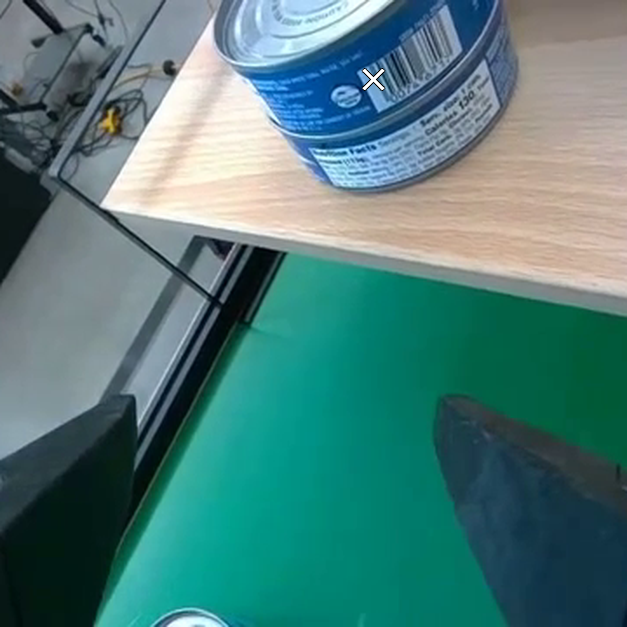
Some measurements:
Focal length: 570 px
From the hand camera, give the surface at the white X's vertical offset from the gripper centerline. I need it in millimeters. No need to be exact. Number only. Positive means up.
+65
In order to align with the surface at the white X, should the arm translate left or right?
right
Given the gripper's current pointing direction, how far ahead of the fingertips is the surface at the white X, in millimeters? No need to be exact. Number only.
79
